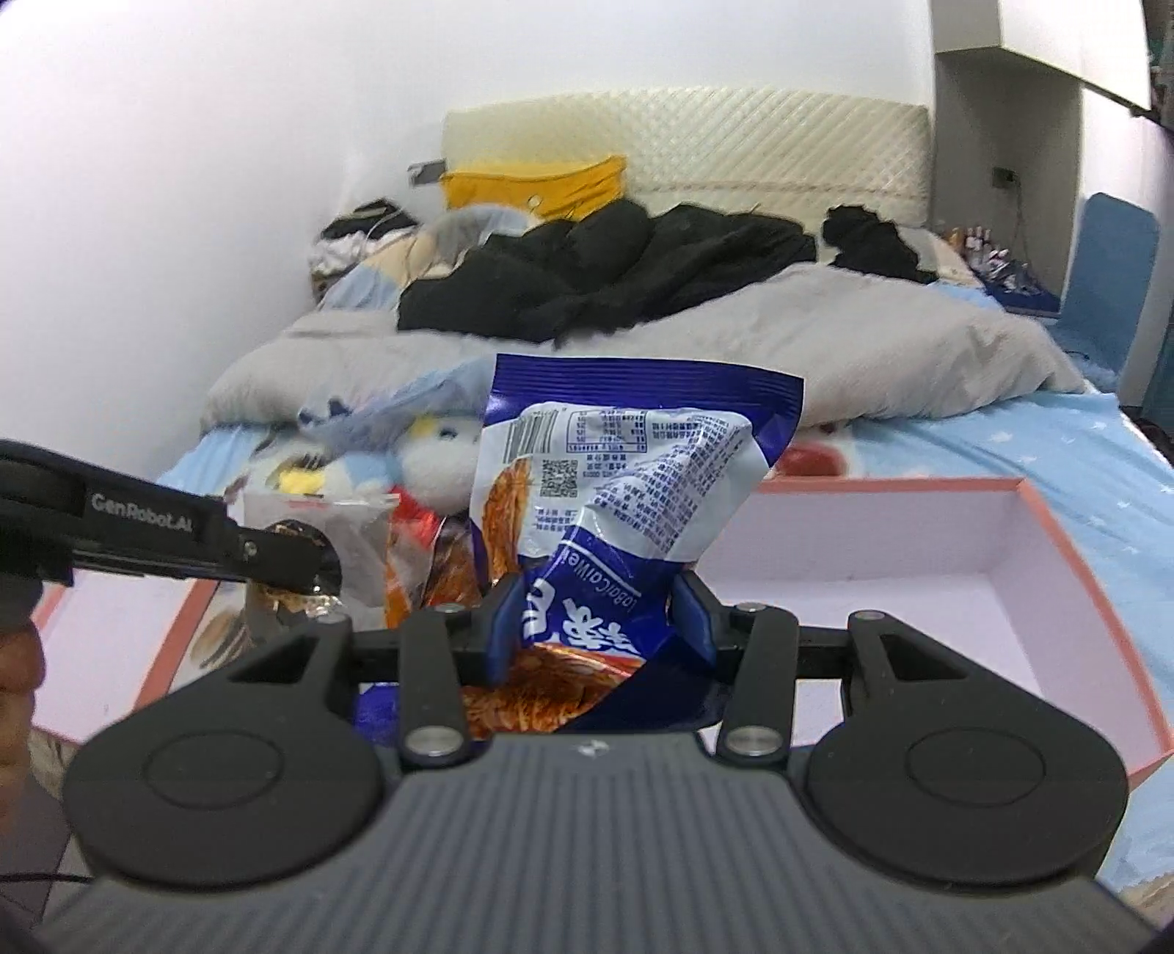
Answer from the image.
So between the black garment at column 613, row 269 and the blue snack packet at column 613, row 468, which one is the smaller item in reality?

The blue snack packet.

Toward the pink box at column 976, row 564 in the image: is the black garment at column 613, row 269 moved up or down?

Down.

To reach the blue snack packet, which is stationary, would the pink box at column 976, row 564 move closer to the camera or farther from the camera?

Closer.

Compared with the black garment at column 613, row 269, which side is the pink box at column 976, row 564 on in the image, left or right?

Right.

